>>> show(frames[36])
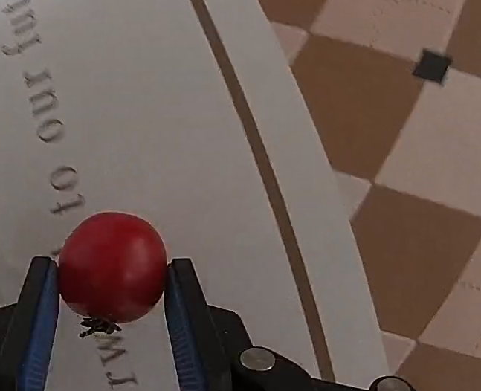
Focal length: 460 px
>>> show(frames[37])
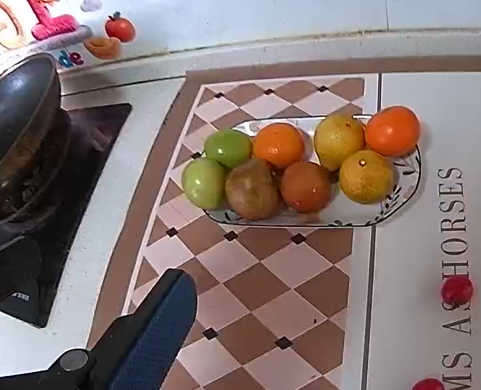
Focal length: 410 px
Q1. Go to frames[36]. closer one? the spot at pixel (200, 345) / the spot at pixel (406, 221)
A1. spot at pixel (200, 345)

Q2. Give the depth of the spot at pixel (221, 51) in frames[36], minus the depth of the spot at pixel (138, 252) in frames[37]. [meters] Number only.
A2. -0.358

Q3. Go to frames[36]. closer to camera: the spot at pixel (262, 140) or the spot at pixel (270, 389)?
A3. spot at pixel (270, 389)

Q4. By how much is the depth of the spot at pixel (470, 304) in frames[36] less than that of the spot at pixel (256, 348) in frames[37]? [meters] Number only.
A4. 0.254

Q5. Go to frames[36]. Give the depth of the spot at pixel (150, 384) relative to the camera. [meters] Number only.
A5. 0.162

